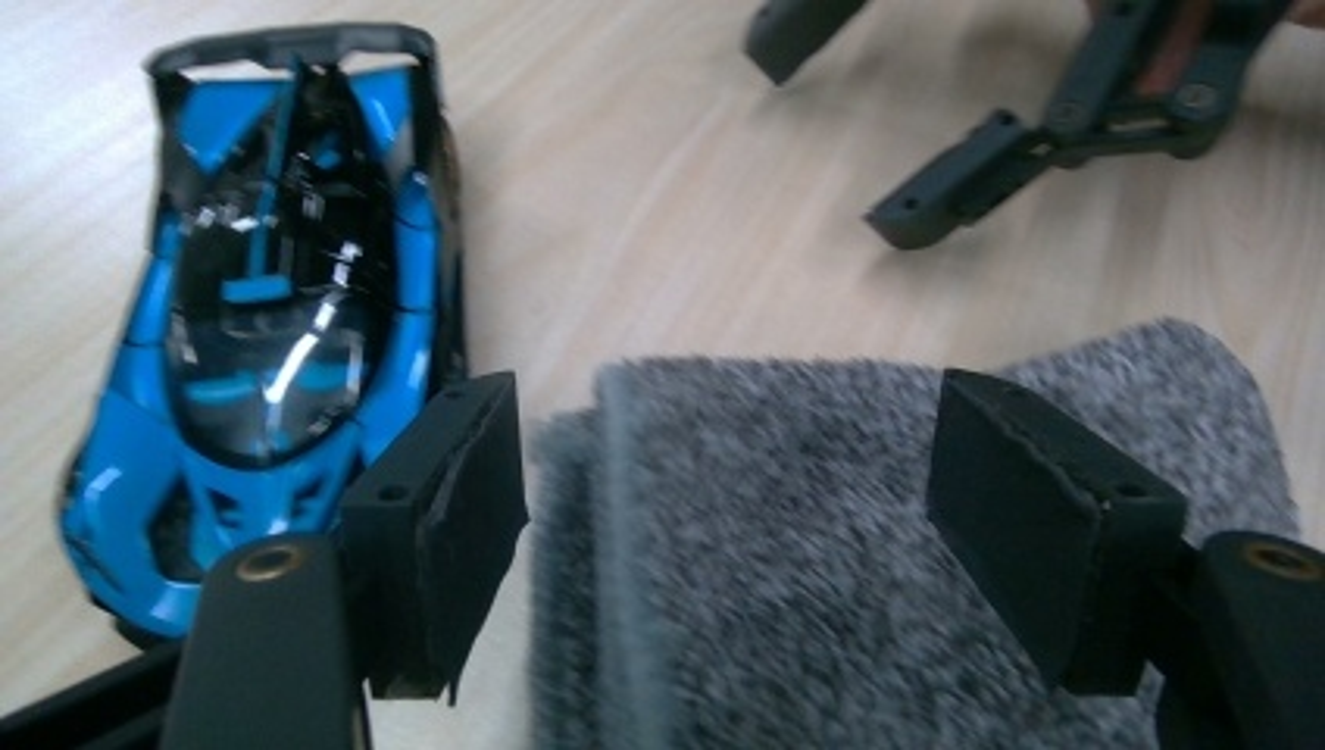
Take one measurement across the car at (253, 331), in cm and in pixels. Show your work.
True span ≈ 6.9 cm
Edges: (131, 307), (462, 372)
Span in pixels = √((462 − 131)² + (372 − 307)²) = 337 px
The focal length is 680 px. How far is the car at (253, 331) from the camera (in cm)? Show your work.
Depth = focal length × true span / span in pixels = 680 × 6.9 / 337 = 13.9 cm
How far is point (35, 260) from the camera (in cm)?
17.1
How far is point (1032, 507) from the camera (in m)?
0.075
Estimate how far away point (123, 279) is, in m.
0.170
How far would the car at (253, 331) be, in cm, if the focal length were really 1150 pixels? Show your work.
Depth = focal length × true span / span in pixels = 1150 × 6.9 / 337 = 23.5 cm
